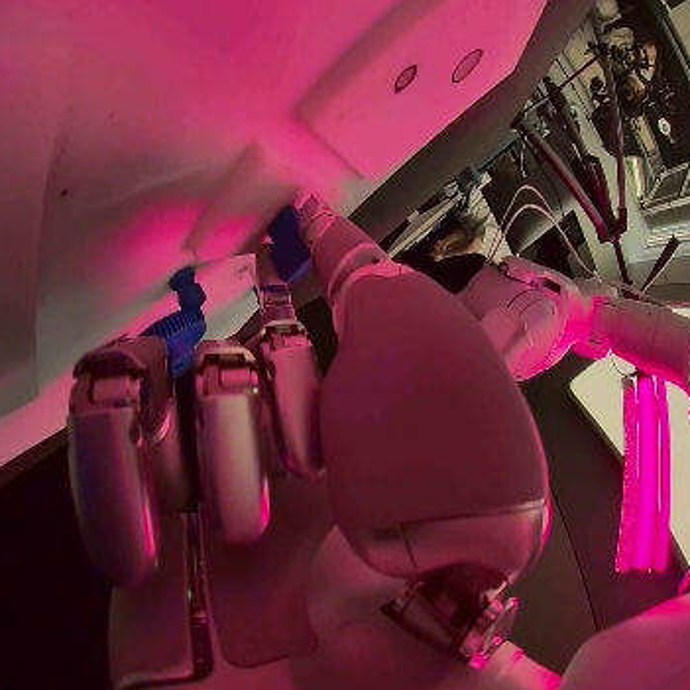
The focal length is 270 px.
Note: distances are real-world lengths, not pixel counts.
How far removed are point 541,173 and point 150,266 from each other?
5.134 ft

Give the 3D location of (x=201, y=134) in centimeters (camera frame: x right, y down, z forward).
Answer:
(-4.2, -4.8, 6.0)

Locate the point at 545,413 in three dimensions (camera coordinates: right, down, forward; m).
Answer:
(1.706, 0.503, 1.884)

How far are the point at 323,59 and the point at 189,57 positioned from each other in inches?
1.78

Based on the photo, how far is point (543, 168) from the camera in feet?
3.285

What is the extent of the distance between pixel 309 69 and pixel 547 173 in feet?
4.968

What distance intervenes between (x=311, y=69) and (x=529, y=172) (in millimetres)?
1545

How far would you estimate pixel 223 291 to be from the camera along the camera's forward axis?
0.589ft

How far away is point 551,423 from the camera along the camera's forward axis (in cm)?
177.6

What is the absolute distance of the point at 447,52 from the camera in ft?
0.276

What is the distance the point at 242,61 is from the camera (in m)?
0.049

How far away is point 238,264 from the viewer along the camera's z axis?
158mm

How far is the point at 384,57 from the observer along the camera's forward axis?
0.071m

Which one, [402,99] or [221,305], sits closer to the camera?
[402,99]

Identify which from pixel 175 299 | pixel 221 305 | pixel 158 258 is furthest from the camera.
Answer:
pixel 221 305

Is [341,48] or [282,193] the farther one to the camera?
[282,193]

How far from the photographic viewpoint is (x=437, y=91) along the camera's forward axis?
115 millimetres

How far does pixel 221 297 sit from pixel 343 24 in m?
0.167

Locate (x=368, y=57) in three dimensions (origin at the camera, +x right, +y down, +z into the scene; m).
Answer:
(0.009, -0.078, 0.069)

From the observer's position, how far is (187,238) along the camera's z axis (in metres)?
0.097

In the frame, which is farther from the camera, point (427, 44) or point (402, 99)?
point (402, 99)

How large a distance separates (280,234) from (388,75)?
7.6cm

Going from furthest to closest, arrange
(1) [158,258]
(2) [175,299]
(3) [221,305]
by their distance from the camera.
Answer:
1. (3) [221,305]
2. (2) [175,299]
3. (1) [158,258]
